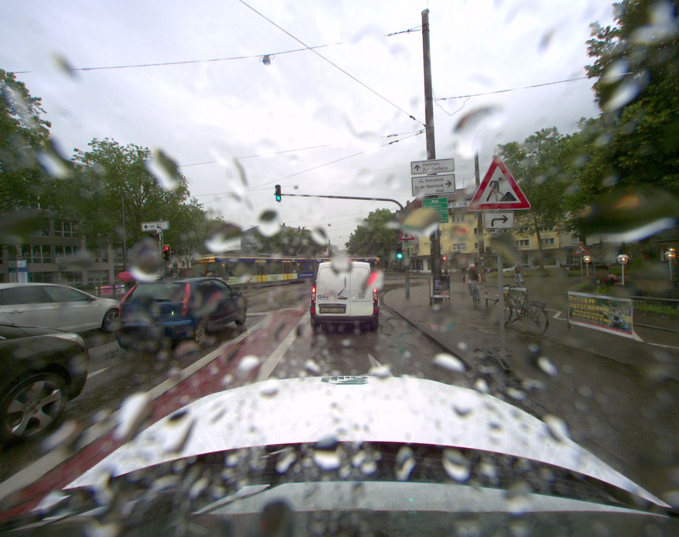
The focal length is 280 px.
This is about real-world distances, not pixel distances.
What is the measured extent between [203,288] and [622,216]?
20.7 meters

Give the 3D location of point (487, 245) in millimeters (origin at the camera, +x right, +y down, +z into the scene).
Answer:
(27961, -4200, 53536)

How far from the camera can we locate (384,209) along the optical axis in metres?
12.1

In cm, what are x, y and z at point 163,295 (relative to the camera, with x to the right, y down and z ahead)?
(-348, 53, 564)

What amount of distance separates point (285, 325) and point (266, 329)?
0.55 metres

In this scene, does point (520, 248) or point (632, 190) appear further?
point (520, 248)

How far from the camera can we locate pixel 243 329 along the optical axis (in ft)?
26.7

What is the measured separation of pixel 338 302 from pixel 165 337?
145 inches

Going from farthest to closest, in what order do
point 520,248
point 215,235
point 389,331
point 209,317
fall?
point 215,235, point 520,248, point 389,331, point 209,317

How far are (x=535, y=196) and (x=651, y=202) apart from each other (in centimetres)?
1470

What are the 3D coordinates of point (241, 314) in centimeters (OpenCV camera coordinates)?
(-288, 133, 839)

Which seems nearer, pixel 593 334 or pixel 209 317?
pixel 209 317

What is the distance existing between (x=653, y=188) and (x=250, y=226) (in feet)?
86.5

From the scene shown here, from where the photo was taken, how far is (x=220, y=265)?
24037 millimetres

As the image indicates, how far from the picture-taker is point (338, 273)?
7022 millimetres

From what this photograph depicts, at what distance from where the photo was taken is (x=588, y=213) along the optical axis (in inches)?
929

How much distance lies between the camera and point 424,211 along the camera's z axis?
11409 mm

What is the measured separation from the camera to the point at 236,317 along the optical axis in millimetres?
7905

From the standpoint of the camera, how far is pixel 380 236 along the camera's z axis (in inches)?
2402

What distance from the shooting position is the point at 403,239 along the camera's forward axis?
1480 centimetres

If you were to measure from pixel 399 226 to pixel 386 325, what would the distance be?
6256mm

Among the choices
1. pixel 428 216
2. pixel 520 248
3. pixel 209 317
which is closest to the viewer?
pixel 209 317

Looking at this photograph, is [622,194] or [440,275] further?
[622,194]
